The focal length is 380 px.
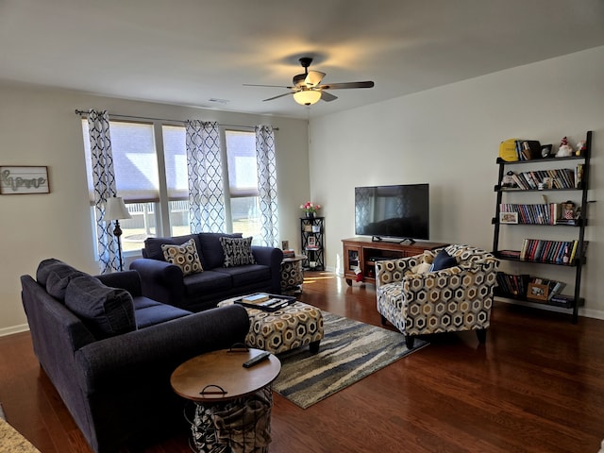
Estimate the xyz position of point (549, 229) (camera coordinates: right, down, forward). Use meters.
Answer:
(2.71, 0.04, 4.20)

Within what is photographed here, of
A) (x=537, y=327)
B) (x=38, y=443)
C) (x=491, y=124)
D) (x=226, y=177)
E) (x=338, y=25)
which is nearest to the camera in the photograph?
(x=38, y=443)

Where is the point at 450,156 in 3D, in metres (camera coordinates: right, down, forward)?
(1.93, -0.91, 4.97)

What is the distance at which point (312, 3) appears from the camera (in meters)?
2.61

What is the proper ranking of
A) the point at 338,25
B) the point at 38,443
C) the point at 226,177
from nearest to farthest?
the point at 38,443, the point at 338,25, the point at 226,177

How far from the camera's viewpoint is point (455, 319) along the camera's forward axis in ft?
11.1

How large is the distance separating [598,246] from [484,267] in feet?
4.99

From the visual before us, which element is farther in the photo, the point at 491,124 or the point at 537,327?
the point at 491,124

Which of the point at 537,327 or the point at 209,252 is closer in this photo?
the point at 537,327

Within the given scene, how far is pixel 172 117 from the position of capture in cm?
533

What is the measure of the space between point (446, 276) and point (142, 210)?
12.8 feet

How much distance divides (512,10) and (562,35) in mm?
912

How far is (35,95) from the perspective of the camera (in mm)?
4309

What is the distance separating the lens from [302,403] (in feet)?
8.55

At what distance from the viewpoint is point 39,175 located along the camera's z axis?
14.3 ft

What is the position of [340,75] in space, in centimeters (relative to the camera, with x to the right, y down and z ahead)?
(43, -169, 429)

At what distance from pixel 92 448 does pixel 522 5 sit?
3.99 meters

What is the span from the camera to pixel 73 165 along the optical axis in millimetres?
4562

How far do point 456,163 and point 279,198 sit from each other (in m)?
2.92

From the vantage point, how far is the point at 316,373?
9.89 ft

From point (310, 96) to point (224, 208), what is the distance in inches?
106

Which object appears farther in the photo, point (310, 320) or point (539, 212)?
point (539, 212)

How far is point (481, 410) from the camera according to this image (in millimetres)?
2451
